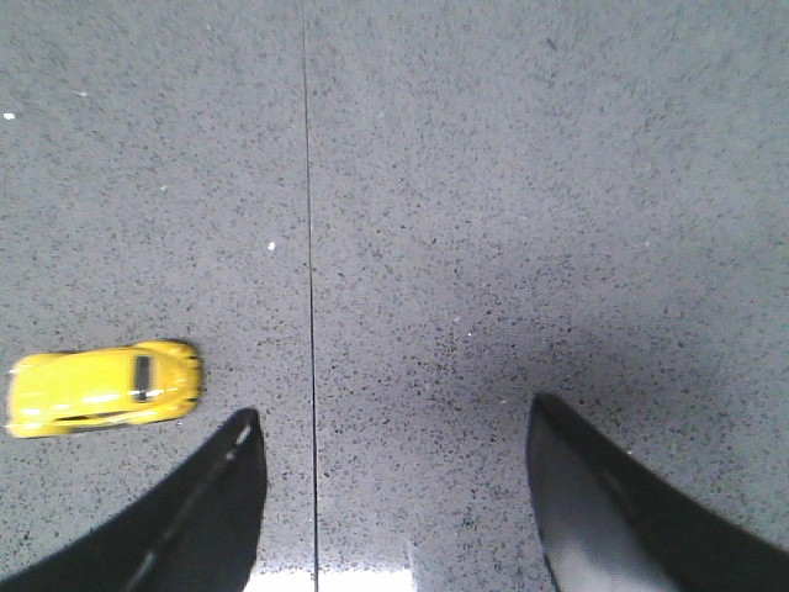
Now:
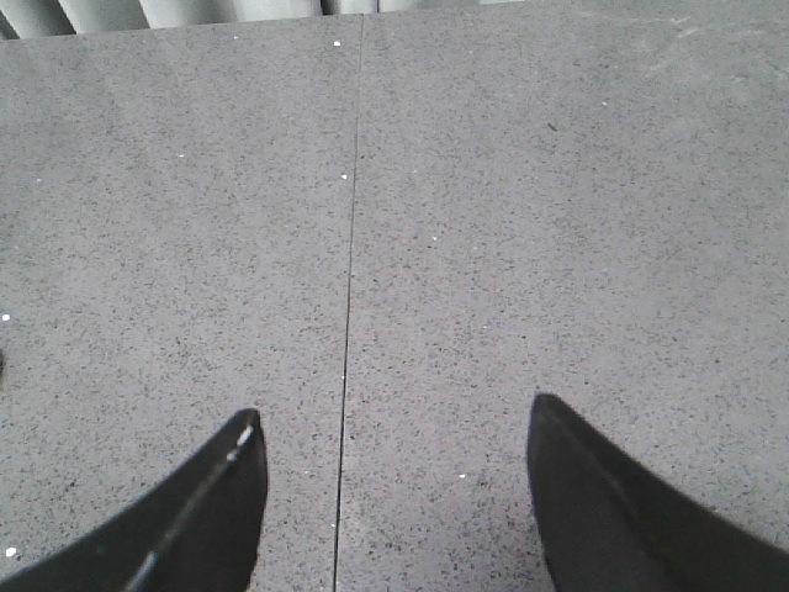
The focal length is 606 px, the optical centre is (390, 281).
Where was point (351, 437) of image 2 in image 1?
[326, 474]
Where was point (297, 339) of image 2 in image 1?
[256, 355]
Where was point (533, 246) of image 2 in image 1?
[525, 223]
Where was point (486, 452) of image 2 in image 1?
[472, 487]
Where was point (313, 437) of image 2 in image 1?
[284, 476]
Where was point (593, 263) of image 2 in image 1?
[595, 246]
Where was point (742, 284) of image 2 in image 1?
[762, 271]
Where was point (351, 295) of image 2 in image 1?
[314, 295]
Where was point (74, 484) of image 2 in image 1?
[28, 534]
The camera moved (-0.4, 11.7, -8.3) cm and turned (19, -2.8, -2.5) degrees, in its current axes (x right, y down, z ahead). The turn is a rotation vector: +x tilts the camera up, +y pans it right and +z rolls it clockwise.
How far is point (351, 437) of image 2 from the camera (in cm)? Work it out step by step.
Match in image 1: (326, 474)
Lens distortion: small
Without the rotation = (326, 474) rotated by (-19, 2.8, 2.5) degrees = (332, 727)
Parallax in y = 727 − 437 = 290 px
Pixels from centre = 727 − 281 = 446 px
Depth = (focal length × move down − pixels from centre × move ahead) ÷ parallax = (606 × 11.7 − 446 × (-8.3)) ÷ 290 = (7090.2 − (-3701.8)) ÷ 290 = 10792 ÷ 290 = 37.2 cm
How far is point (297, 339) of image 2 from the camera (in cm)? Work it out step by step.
Match in image 1: (256, 355)
Lens distortion: small
Without the rotation = (256, 355) rotated by (-19, 2.8, 2.5) degrees = (267, 568)
Parallax in y = 568 − 339 = 229 px
Pixels from centre = 568 − 281 = 287 px
Depth = (focal length × move down − pixels from centre × move ahead) ÷ parallax = (606 × 11.7 − 287 × (-8.3)) ÷ 229 = (7090.2 − (-2382.1)) ÷ 229 = 9472.3 ÷ 229 = 41.4 cm
